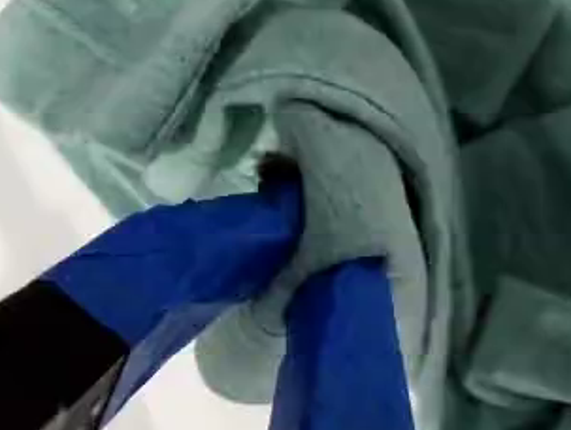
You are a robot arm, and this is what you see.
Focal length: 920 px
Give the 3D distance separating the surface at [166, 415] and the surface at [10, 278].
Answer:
About 9.9 centimetres apart.
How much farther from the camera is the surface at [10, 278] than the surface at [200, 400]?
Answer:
My estimate is 5.6 centimetres.
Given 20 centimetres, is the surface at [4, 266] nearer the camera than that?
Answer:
no
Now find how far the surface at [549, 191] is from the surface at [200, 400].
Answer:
About 17.2 centimetres apart.
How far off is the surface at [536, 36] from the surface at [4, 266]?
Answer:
Somewhere around 25.8 centimetres.
